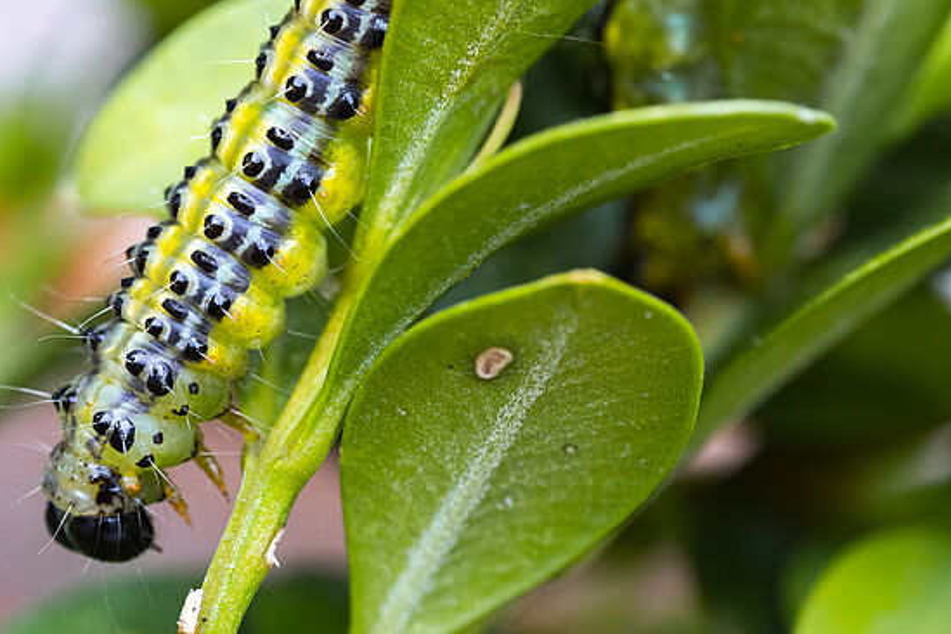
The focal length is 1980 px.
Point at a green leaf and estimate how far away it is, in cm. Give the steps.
Position in the image: (549, 198)
Endpoints: (345, 329), (816, 111)
Size in pixels = √((816 − 345)² + (329 − 111)²) = 519 px
Physical size ≈ 1.8 cm
Distance from the camera = focal length × physical size / size in pixels = 1980 × 1.8 / 519 = 6.9 cm
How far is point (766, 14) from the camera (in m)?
0.080
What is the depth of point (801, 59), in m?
0.082
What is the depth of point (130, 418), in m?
0.085
